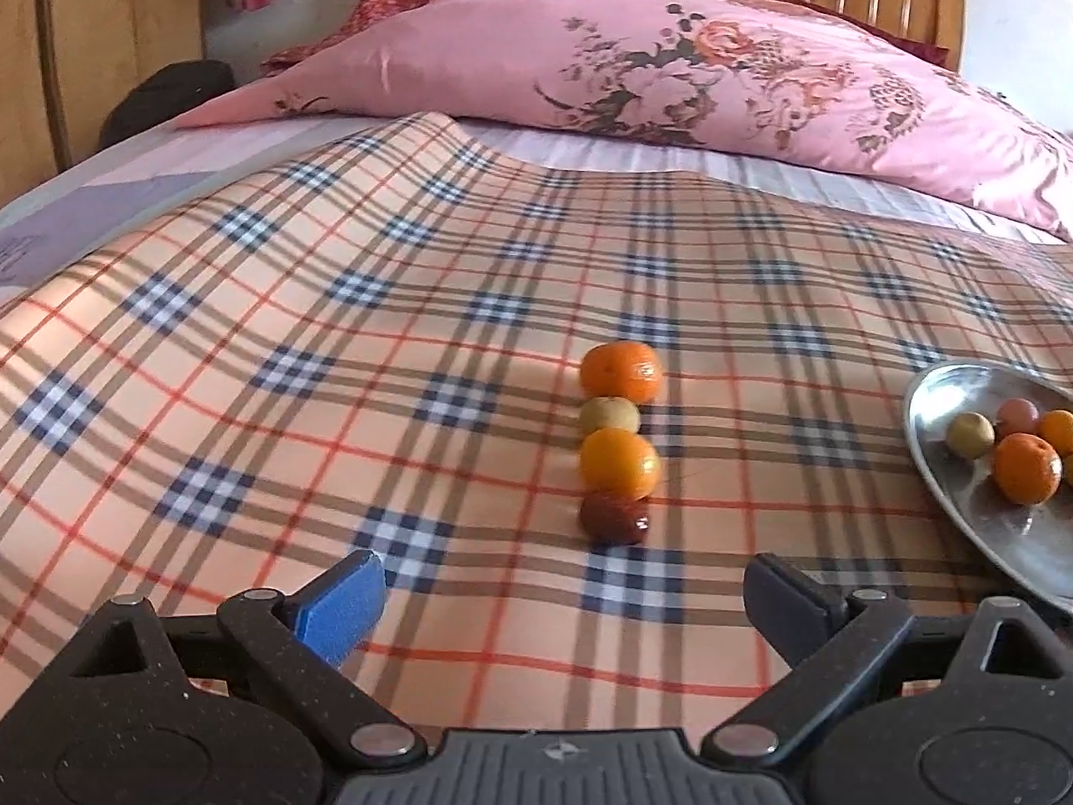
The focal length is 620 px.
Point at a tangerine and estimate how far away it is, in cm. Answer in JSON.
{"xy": [617, 369], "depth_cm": 31.2}
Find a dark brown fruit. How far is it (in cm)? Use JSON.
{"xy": [612, 520], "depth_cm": 25.5}
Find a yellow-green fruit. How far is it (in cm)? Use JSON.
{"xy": [603, 411], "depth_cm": 29.8}
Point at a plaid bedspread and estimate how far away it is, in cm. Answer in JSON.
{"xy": [331, 358], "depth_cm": 34.6}
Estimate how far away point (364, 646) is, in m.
0.212
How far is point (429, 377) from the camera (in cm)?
34.0
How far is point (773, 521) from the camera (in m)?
0.272
